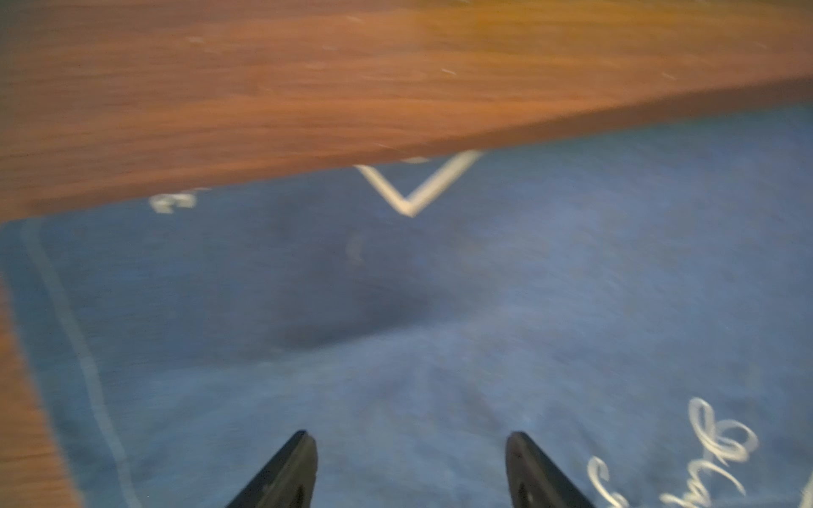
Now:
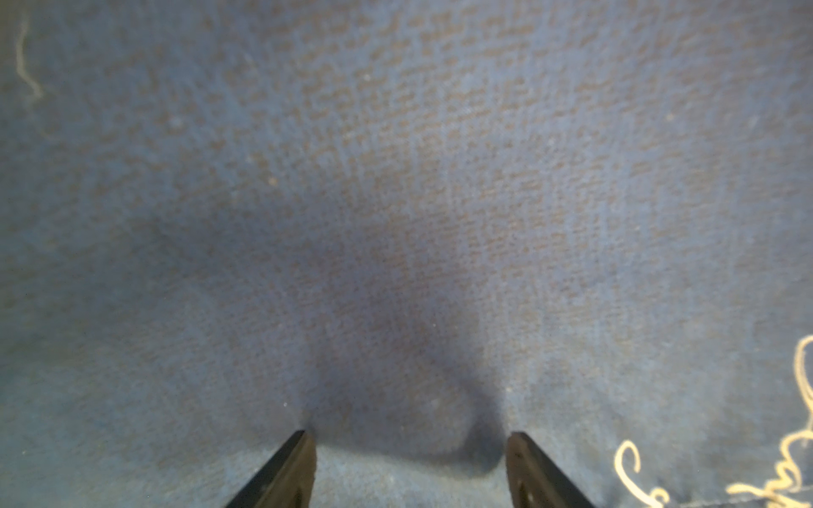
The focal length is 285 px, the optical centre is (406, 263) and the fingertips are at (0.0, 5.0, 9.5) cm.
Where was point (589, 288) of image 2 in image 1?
[573, 359]
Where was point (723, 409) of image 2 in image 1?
[654, 443]
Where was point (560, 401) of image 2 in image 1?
[557, 427]
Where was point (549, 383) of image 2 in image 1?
[550, 415]
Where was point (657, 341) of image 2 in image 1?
[612, 394]
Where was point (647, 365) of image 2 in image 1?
[607, 409]
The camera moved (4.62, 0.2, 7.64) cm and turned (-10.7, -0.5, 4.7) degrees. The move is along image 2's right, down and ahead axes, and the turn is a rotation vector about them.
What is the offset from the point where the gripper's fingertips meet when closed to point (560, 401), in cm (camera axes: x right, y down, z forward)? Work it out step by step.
Same point in image 1: (557, 427)
Lens distortion: small, but non-square pixels can throw off triangulation
Depth by eye ≈ 9.8 cm
Right of the camera ≈ 5.3 cm
Down from the camera ≈ 4.4 cm
From the fingertips = (right, down, depth) − fingertips = (5.3, 4.4, 9.8) − (0.0, 5.0, 9.5) = (5.3, -0.6, 0.3) cm
Would closing now pinch that exact spot? no
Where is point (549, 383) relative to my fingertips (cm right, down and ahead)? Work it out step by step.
Same point in image 1: (550, 415)
Lens distortion: small, but non-square pixels can throw off triangulation
Depth by eye ≈ 9.6 cm
Right of the camera ≈ 4.8 cm
Down from the camera ≈ 3.7 cm
From the fingertips = (right, down, depth) − fingertips = (4.8, 3.7, 9.6) − (0.0, 5.0, 9.5) = (4.8, -1.3, 0.1) cm
Would closing now pinch that exact spot? maybe
